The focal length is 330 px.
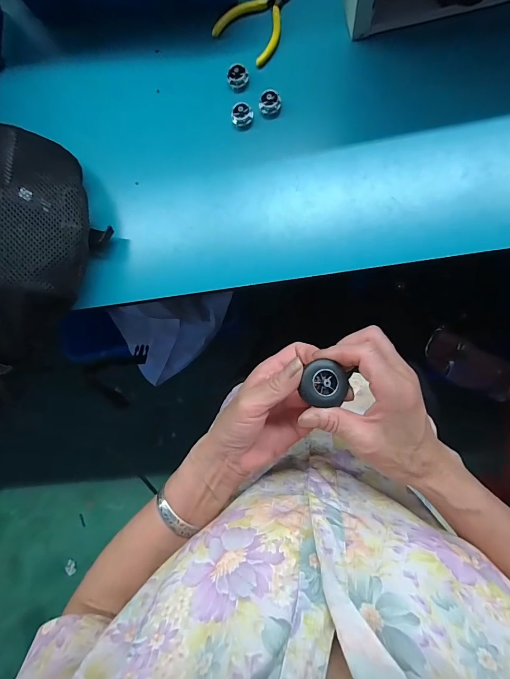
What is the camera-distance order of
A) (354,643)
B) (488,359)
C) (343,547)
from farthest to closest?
(488,359) > (343,547) > (354,643)

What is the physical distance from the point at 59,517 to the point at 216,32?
54.70 inches

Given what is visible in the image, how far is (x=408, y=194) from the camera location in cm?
36.4

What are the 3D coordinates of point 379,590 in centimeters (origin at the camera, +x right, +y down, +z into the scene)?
(7.4, 14.9, 19.7)

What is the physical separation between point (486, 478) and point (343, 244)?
0.928 metres

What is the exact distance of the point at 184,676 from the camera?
6.57 inches

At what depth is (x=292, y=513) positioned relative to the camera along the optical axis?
257 millimetres

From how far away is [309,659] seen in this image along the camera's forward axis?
0.165m

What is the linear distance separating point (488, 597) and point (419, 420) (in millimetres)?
107

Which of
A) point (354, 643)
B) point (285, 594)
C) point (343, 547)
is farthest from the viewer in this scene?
point (343, 547)

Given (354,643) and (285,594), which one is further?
(285,594)

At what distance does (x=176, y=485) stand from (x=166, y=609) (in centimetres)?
10.3

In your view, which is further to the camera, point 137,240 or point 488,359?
point 488,359

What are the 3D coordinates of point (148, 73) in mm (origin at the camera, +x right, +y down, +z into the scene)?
(-139, -346, 428)

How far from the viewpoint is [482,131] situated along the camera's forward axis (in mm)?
359

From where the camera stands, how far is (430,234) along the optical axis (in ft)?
1.167

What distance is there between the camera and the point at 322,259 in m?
0.379

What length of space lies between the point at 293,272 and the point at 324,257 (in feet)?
0.128

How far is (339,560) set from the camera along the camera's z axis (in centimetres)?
21.1

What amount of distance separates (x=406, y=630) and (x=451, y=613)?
0.029 metres

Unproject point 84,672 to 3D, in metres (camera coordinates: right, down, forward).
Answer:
(-0.095, 0.186, 0.184)

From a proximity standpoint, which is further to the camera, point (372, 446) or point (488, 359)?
point (488, 359)

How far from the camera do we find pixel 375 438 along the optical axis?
0.243 meters
